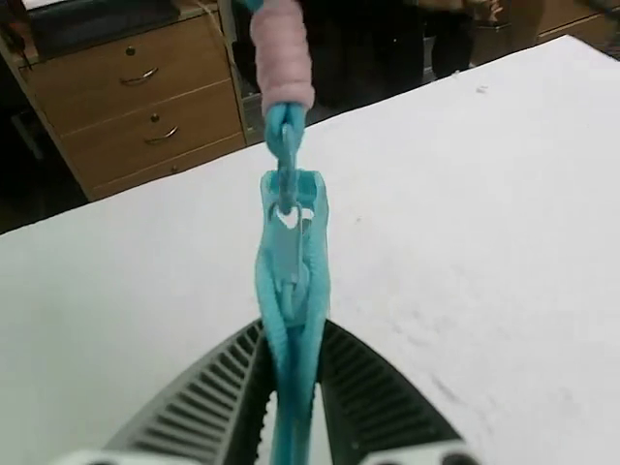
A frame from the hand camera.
Seen from the camera, pixel [158, 272] lies at a depth of 55 cm.
The distance from the camera to pixel [15, 46] comes out to 130 cm.
As for pixel [133, 386] and pixel [180, 129], the farther away is pixel [180, 129].
Seen from the camera, pixel [76, 427] lies at a depth of 42 cm.
Seen from the camera, pixel [131, 83] lies at a depth of 145 cm.
